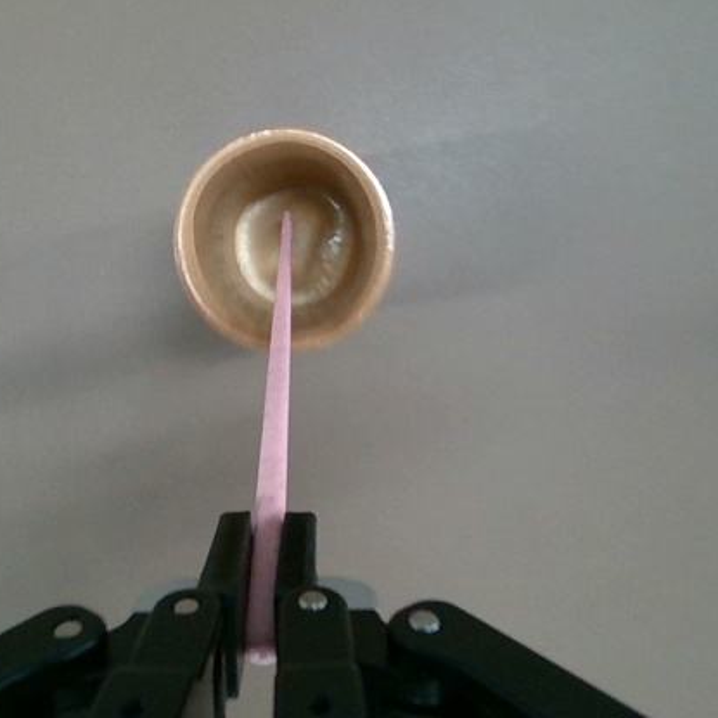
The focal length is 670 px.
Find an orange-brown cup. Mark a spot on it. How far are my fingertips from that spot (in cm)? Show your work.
Where the fingertips would meet: at (265, 549), depth: about 16.4 cm
Orange-brown cup: at (327, 251), depth: about 35.1 cm
Ahead = object depth - fingertip depth = 35.1 - 16.4 = 18.7 cm
Right of the fingertips: about 2.0 cm
Down from the fingertips: about -8.8 cm
Distance = sqrt(ahead^2 + right^2 + down^2) = sqrt(18.7^2 + 2.0^2 + (-8.8)^2) = 20.8 cm
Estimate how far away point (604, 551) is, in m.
0.39
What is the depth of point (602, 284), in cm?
37.4
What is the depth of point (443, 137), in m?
0.37
